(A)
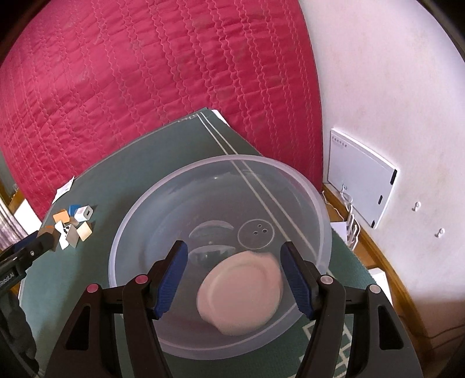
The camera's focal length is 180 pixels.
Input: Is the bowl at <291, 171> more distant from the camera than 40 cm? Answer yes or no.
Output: No
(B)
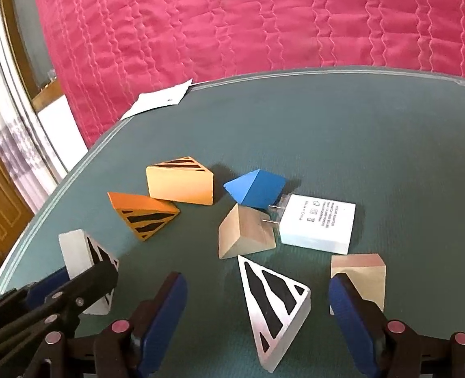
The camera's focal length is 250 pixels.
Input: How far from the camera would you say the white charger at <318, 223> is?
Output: 13.7 cm
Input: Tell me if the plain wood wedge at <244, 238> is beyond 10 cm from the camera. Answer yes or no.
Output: Yes
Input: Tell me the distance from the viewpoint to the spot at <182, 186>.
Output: 20.2 cm
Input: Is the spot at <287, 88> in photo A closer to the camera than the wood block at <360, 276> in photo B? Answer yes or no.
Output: No
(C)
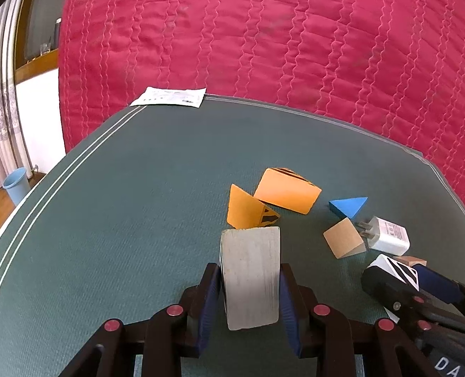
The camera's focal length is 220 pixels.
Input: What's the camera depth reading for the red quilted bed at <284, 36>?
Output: 40.3 cm
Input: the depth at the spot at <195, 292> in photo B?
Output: 15.0 cm
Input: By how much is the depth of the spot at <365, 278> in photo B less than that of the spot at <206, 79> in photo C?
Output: 37.7 cm
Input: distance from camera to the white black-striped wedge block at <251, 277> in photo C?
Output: 10.5 cm
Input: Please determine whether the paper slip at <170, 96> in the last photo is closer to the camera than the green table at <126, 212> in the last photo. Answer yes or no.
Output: No
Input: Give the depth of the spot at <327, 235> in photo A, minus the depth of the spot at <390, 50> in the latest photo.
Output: -22.9 cm
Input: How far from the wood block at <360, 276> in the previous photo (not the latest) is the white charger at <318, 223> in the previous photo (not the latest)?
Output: 4.0 cm
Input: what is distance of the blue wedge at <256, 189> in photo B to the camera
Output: 16.5 cm
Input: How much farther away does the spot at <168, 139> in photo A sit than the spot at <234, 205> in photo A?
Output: 24.9 cm
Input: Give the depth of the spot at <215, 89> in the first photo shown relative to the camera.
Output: 57.7 cm
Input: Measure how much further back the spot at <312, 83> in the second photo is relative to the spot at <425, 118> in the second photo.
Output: 13.5 cm
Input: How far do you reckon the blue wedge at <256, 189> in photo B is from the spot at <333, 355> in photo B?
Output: 11.2 cm
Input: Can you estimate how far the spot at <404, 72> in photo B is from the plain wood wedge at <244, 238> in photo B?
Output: 42.8 cm
